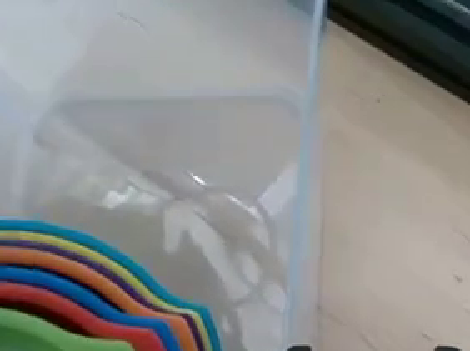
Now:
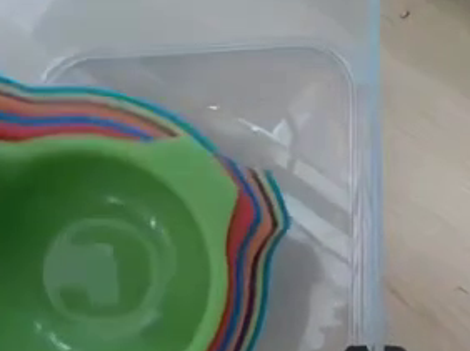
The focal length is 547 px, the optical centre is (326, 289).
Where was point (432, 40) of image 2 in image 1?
[400, 119]
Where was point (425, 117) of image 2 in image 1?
[393, 183]
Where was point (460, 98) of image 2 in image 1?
[424, 168]
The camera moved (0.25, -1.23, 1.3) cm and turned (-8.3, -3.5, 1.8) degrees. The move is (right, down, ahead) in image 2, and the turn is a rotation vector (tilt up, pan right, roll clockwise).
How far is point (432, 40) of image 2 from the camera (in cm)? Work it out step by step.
Match in image 1: (400, 119)
Lens distortion: small
With the camera's turn undone = (400, 119) rotated by (8.3, 3.5, -1.8) degrees = (433, 22)
Shift in y = 22 - 40 = -18 px
Pixels from centre = 22 - 289 = -267 px
Depth = (focal length * move down - pixels from centre * move ahead) / shift = (547 * (-1.23) - (-267) * 1.3) / (-18) = (-672.81 - (-347.1)) / (-18) = -325.71 / (-18) = 18.1 cm
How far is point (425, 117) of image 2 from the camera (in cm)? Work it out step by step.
Match in image 1: (393, 183)
Lens distortion: small
With the camera's turn undone = (393, 183) rotated by (8.3, 3.5, -1.8) degrees = (426, 94)
Shift in y = 94 - 117 = -23 px
Pixels from centre = 94 - 289 = -195 px
Depth = (focal length * move down - pixels from centre * move ahead) / shift = (547 * (-1.23) - (-195) * 1.3) / (-23) = (-672.81 - (-253.5)) / (-23) = -419.31 / (-23) = 18.2 cm
